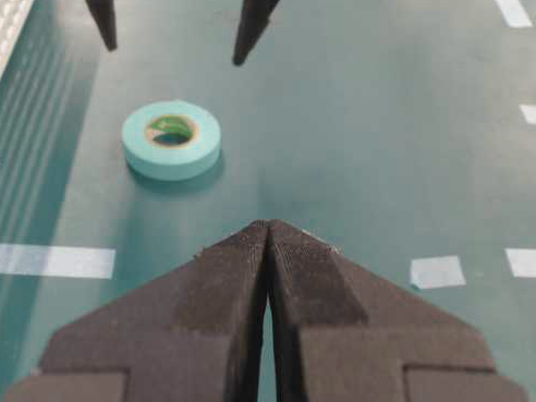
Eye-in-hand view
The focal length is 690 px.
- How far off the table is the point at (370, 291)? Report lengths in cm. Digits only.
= 18.9
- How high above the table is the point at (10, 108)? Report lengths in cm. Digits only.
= 0.0
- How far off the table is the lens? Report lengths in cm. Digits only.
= 25.6
